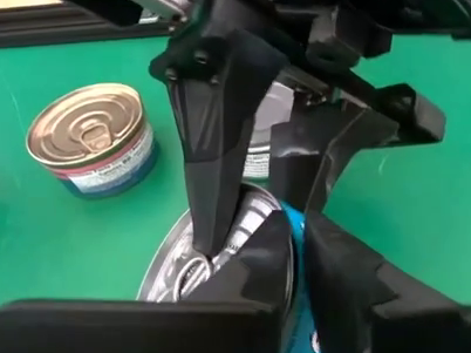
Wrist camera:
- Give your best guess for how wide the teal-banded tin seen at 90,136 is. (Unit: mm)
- Approx. 73 mm.
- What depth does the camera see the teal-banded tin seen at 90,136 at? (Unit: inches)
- Approx. 10.6 in.
